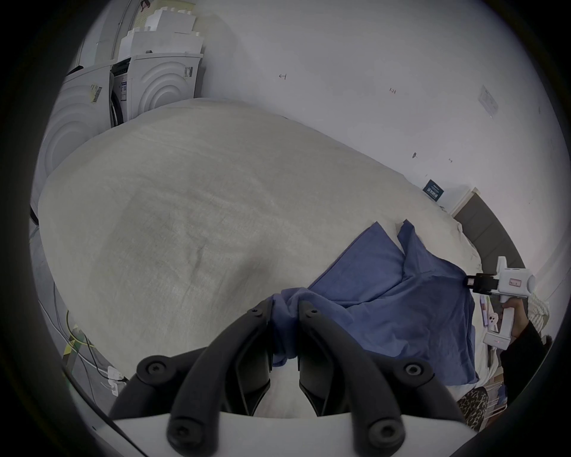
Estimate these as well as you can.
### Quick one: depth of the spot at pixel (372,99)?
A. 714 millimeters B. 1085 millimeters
A. 714 millimeters

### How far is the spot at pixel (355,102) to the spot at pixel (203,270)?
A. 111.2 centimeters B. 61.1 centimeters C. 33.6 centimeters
A. 111.2 centimeters

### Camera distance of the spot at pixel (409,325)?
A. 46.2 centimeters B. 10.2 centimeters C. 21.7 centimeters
C. 21.7 centimeters

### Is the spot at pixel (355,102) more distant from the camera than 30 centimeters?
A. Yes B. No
A. Yes

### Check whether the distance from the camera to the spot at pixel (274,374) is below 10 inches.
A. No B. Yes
B. Yes

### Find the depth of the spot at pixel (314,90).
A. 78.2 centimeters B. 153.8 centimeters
A. 78.2 centimeters

